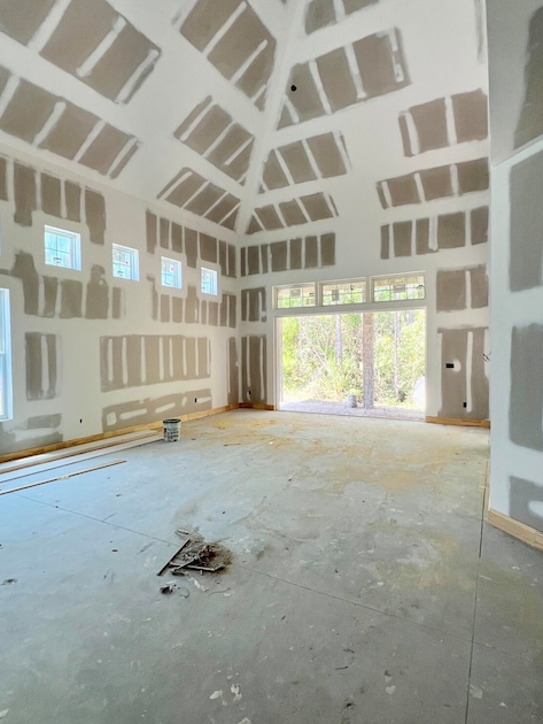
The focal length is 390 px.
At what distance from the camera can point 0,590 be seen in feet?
7.20

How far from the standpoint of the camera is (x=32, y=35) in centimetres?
395

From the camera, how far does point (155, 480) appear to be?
13.3 ft

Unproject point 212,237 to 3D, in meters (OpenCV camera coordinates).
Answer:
(-1.26, -2.67, 8.27)

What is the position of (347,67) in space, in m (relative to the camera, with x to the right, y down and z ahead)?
(1.10, -4.28, 5.65)

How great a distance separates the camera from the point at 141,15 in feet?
14.1

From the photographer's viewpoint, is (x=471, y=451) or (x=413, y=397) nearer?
(x=471, y=451)

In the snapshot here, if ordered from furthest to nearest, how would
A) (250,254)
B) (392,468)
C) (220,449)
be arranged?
(250,254) → (220,449) → (392,468)

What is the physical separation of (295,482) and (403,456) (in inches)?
66.7

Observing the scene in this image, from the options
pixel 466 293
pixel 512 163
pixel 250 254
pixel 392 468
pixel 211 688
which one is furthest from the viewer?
pixel 250 254

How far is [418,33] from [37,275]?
5.90 meters

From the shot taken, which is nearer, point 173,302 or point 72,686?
point 72,686

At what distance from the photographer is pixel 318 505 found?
3.38 meters

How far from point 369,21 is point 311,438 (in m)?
5.73

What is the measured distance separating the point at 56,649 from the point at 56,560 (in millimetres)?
884

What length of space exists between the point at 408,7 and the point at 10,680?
718 centimetres

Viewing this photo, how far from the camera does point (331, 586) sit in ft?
7.24

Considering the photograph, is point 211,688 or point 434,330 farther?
point 434,330

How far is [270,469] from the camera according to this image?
14.5ft

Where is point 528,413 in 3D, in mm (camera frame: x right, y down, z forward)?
(1775, 354, 2734)

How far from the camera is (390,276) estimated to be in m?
7.57

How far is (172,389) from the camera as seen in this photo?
23.8 ft

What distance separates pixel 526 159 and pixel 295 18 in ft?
14.4
